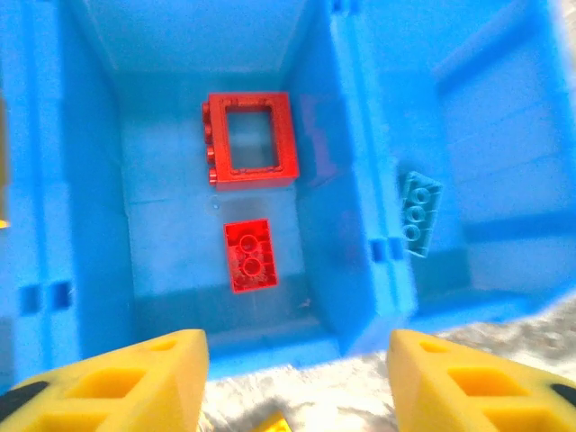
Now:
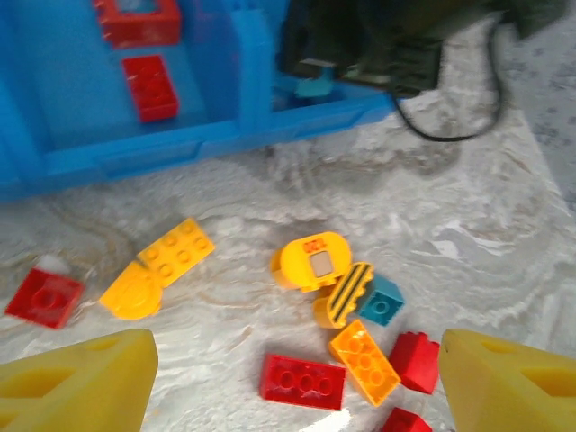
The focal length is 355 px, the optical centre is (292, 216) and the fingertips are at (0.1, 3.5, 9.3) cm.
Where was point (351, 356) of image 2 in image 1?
out of view
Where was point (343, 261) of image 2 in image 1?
out of view
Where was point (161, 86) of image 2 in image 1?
[262, 261]
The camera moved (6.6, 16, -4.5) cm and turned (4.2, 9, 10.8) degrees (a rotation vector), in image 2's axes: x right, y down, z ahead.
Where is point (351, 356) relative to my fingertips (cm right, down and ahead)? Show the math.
Same point in image 1: out of view, so can't triangulate
Estimated depth ≈ 29.0 cm
Right of the camera ≈ 4.9 cm
Down from the camera ≈ 11.6 cm
Offset = (right, down, depth) − fingertips = (4.9, 11.6, 29.0) − (0.1, 3.5, 9.3) = (4.8, 8.1, 19.7) cm
Between the fingers? no
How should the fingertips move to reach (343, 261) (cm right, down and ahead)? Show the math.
Same point in image 1: out of view, so can't triangulate
Estimated depth ≈ 29.6 cm
Right of the camera = (x − centre x) × depth ÷ focal length = (343 − 292) × 29.6 ÷ 355 = 4.3 cm
Down from the camera = (y − centre y) × depth ÷ focal length = (261 − 216) × 29.6 ÷ 355 = 3.8 cm
Offset = (right, down, depth) − fingertips = (4.3, 3.8, 29.6) − (0.1, 3.5, 9.3) = (4.2, 0.3, 20.3) cm
Between the fingers? no
